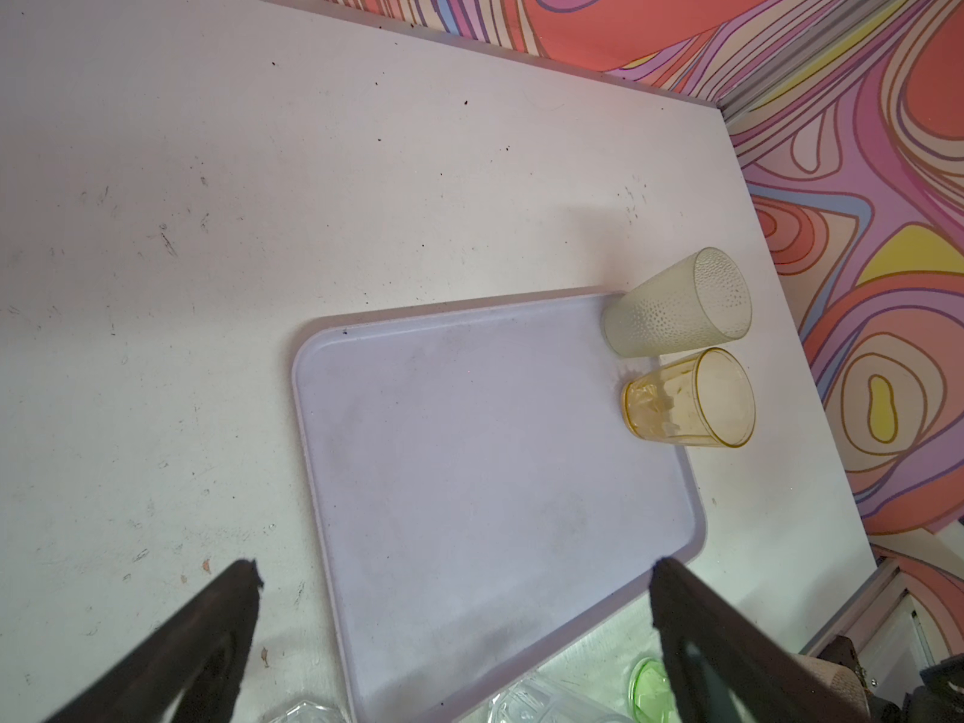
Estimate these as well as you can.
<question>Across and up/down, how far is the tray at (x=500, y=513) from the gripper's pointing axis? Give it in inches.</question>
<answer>1.7 in to the right / 6.8 in down</answer>
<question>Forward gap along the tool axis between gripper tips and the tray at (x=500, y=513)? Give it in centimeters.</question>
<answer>approximately 18.3 cm</answer>
